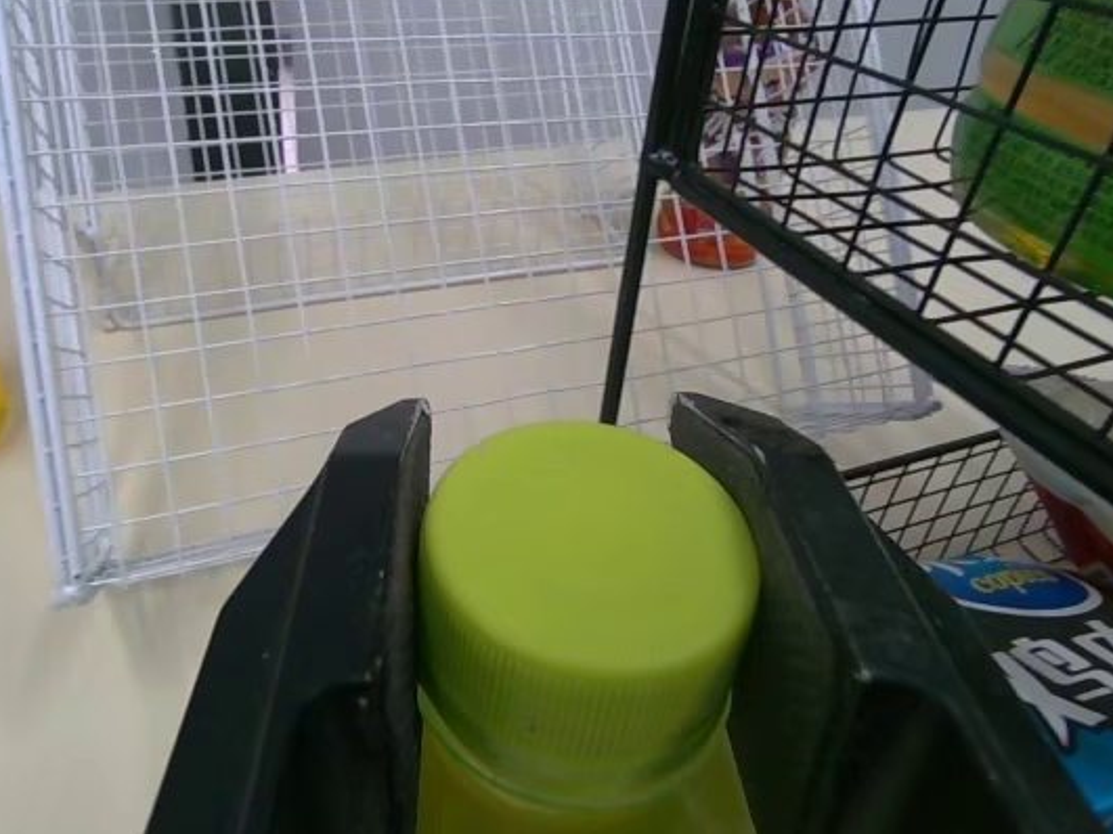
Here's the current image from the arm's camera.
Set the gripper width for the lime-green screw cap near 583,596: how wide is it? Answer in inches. 1.1 in
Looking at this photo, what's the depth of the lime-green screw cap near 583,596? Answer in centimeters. 6.7 cm
